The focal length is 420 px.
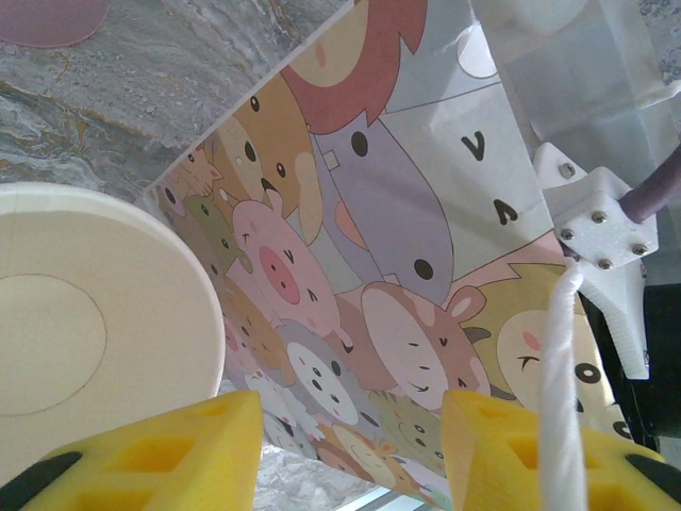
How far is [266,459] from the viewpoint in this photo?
32.3 cm

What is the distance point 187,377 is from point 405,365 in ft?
0.258

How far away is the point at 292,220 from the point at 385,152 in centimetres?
5.8

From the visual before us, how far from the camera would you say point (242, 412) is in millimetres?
78

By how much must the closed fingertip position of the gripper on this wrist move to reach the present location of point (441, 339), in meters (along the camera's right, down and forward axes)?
(0.031, -0.007, 0.047)

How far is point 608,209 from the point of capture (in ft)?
0.386

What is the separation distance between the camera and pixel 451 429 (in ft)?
0.277

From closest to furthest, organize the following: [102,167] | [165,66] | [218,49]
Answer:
[102,167]
[165,66]
[218,49]

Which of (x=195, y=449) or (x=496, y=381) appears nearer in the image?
(x=195, y=449)

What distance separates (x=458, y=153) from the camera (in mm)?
103

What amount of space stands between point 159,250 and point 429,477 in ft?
0.503

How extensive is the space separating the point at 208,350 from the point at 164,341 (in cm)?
3.4

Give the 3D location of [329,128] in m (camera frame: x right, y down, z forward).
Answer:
(-0.005, -0.038, 0.124)

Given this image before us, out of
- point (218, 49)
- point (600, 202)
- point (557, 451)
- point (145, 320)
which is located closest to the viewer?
point (557, 451)

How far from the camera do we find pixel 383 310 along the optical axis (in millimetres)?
153

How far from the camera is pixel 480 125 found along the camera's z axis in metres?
0.096

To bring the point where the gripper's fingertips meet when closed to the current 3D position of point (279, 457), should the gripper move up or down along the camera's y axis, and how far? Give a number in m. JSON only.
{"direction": "down", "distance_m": 0.125}

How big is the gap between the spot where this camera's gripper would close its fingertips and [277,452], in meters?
0.272

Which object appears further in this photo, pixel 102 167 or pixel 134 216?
pixel 102 167

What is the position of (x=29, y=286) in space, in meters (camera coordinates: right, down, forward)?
(-0.141, 0.014, 0.184)

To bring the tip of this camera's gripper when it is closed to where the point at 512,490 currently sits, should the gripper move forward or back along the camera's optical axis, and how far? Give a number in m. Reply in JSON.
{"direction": "back", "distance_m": 0.037}

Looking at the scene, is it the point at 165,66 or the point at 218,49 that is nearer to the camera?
the point at 165,66

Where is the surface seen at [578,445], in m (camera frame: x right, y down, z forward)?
(0.034, 0.028, 0.061)

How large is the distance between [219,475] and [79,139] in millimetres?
275

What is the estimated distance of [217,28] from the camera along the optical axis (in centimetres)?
34.1

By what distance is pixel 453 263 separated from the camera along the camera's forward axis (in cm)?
11.9

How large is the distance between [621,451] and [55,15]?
1.177ft
